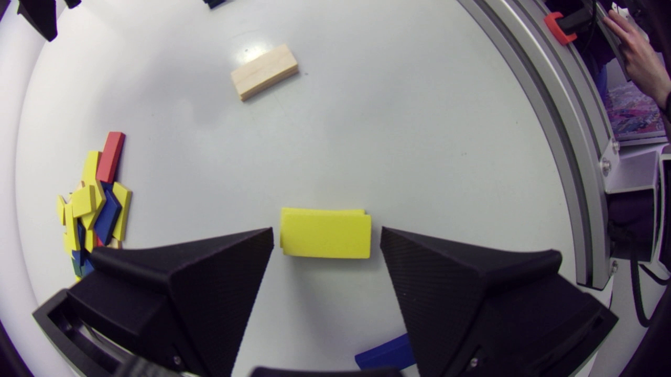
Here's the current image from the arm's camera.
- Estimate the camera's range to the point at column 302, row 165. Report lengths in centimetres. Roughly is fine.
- About 13 cm
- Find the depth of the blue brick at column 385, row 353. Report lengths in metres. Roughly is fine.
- About 0.11 m
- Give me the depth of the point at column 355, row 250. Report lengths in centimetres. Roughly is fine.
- About 11 cm
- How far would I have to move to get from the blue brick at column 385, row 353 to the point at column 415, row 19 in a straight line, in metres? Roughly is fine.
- About 0.22 m
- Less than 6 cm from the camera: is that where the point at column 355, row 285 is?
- No
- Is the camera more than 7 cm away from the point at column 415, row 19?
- Yes
